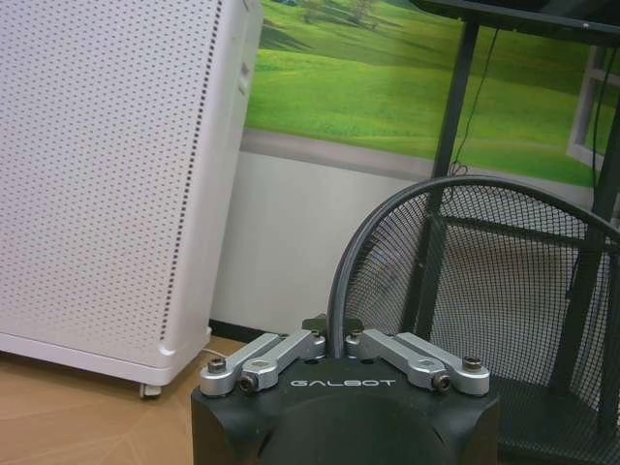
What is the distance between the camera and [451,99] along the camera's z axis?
1.153 metres

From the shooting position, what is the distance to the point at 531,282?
51.21 inches

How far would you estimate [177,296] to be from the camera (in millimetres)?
880

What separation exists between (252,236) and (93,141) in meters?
0.627

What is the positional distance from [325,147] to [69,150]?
2.524 feet

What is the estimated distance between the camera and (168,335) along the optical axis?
0.885 m

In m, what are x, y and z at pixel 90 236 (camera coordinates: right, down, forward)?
(-0.502, 0.004, 0.868)

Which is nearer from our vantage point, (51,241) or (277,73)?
(51,241)

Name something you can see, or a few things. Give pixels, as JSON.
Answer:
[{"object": "mesh wall", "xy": [484, 281]}]

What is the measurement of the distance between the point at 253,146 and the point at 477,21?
78.8 centimetres

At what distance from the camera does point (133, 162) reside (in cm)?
84.9

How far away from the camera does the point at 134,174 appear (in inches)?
33.51

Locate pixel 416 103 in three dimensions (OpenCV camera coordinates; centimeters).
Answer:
(35.8, -45.0, 129.8)

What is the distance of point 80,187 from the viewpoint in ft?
2.827

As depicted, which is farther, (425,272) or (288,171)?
(288,171)

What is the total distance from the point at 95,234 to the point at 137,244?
0.328ft

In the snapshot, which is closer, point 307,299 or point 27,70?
point 27,70

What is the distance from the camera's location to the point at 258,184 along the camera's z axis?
1360 mm
